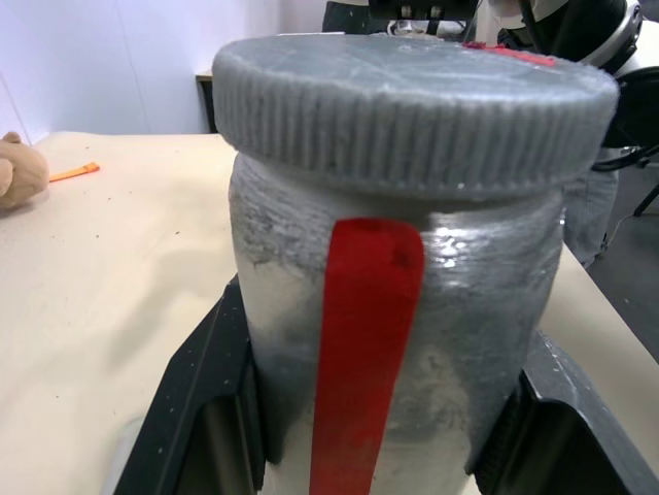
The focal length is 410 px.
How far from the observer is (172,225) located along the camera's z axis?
1.374ft

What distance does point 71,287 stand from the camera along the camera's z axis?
337 millimetres

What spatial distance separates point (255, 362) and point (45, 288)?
356mm

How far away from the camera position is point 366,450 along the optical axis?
6.0 cm

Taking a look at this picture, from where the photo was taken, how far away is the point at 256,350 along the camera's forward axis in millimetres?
62

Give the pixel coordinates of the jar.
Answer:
(411, 340)

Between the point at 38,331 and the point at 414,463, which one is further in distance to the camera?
the point at 38,331

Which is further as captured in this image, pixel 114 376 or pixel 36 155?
pixel 36 155

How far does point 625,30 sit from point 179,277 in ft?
1.195

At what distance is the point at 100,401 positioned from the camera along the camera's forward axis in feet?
0.794

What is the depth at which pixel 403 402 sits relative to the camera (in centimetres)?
5.6

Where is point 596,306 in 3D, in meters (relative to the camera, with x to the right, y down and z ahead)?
(0.207, 0.045, 0.312)

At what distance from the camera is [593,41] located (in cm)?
25.6

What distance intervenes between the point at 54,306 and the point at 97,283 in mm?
36

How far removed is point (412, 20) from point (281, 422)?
248 mm

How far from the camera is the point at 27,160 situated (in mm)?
436

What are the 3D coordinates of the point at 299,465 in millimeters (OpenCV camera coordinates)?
(-5, 35, 65)

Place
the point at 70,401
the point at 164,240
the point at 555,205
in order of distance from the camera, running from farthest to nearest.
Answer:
the point at 164,240
the point at 70,401
the point at 555,205
